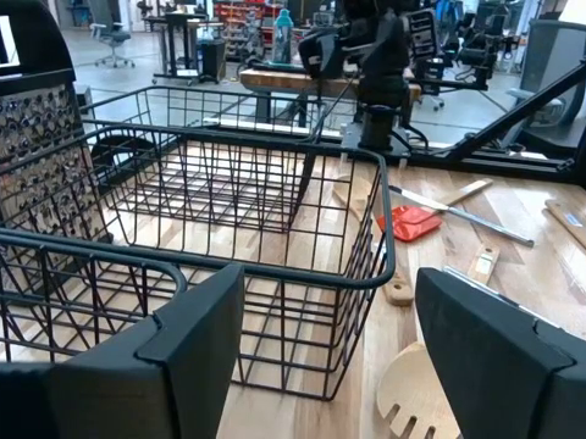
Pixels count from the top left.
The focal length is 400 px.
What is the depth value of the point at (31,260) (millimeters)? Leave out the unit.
350
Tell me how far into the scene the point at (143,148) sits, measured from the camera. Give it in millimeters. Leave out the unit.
664
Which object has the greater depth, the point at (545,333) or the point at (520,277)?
point at (520,277)
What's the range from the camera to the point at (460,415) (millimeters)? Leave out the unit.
83
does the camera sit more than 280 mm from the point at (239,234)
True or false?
true
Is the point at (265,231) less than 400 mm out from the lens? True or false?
false
